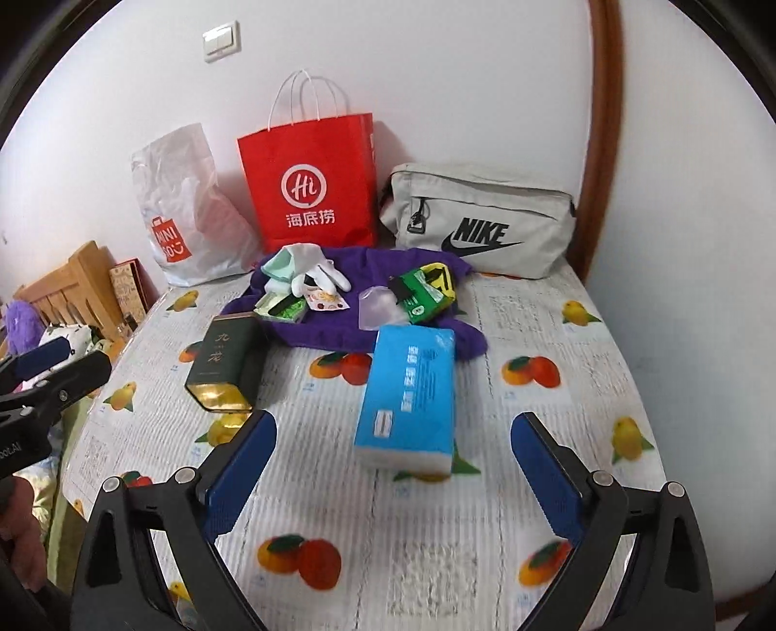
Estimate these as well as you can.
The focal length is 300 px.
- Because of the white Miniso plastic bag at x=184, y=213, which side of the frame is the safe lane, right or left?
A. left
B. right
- B.
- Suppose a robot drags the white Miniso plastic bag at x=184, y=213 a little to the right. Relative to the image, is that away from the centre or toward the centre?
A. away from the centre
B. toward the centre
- B.
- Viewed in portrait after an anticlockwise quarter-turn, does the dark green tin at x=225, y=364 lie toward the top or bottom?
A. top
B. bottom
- B.
